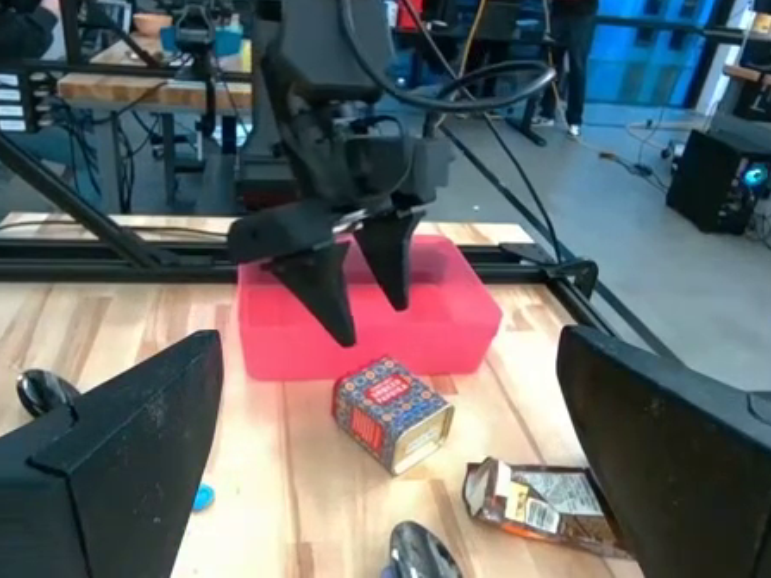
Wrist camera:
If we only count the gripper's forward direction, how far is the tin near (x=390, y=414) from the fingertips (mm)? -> About 275mm.
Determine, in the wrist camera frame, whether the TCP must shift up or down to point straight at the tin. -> Down.
